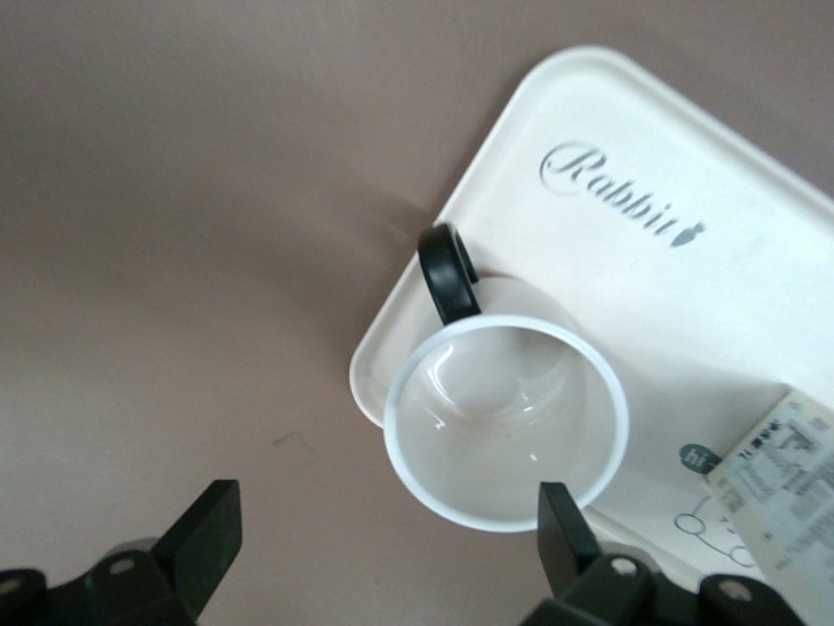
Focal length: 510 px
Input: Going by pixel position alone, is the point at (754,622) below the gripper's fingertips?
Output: yes
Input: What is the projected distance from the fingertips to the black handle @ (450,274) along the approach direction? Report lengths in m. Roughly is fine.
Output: 0.04 metres
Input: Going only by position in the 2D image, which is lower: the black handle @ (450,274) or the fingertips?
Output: the fingertips
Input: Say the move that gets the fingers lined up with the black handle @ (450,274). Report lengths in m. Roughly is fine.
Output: 0.02 metres right, 0.08 metres up
